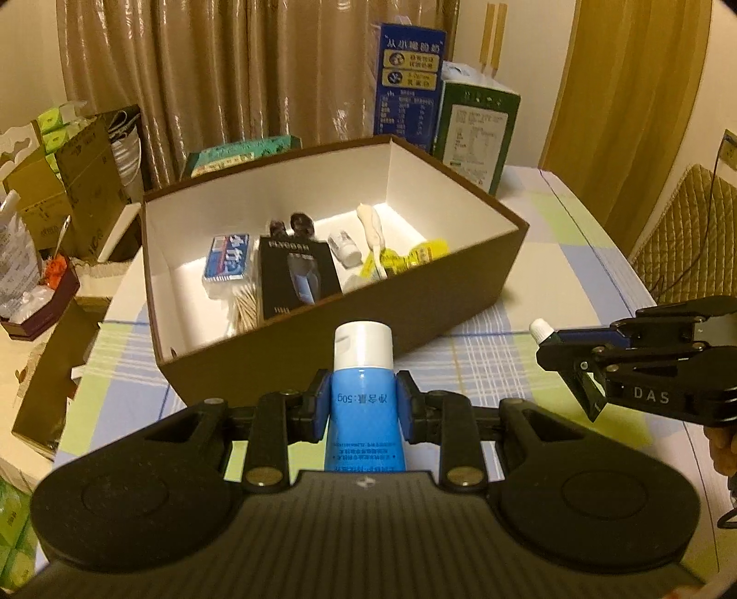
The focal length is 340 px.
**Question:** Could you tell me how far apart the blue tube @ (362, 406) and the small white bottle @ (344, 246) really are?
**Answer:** 29.7cm

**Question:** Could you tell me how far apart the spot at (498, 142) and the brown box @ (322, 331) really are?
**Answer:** 43.8cm

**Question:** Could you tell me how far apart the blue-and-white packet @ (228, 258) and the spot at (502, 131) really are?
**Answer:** 44.3cm

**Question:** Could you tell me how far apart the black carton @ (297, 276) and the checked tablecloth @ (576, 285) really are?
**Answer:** 38.3cm

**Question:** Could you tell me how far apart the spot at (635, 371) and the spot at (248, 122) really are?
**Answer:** 153.2cm

